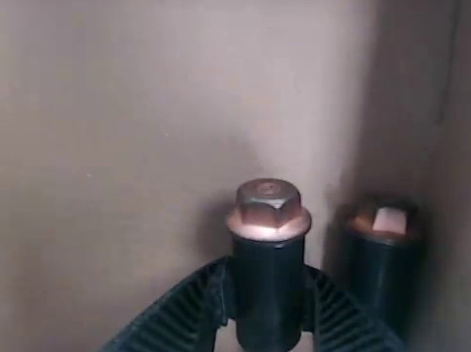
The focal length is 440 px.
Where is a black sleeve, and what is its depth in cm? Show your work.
Pixel: (268, 304)
Endpoints: (234, 298), (303, 296)
Size in the image = sqrt((303 - 234)^2 + (298 - 296)^2) = 69 px
Real size ≈ 2.0 cm
Depth = focal length * real size / size in the image = 440 * 2.0 / 69 = 12.8 cm
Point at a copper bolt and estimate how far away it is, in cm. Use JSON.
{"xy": [268, 211], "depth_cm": 10.8}
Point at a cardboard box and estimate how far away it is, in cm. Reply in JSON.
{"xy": [109, 125], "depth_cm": 13.2}
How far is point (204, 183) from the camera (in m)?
0.133
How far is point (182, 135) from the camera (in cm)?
13.1
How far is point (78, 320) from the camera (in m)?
0.145
